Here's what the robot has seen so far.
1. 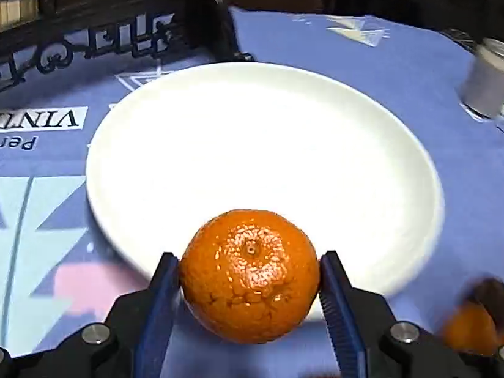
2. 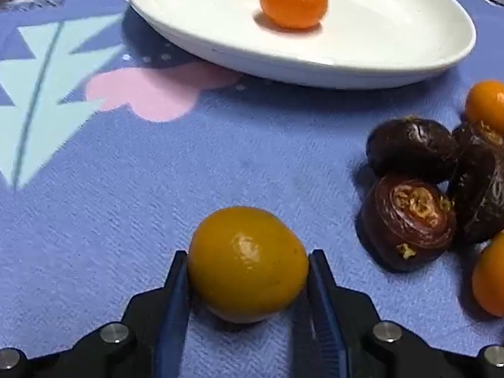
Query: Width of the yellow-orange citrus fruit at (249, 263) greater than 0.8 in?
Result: yes
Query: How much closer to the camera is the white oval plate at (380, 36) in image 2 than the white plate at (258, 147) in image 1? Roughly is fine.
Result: 2 in
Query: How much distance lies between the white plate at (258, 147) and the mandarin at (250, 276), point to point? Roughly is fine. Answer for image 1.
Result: about 8 in
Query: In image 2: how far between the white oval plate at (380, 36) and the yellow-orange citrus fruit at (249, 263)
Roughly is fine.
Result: about 9 in
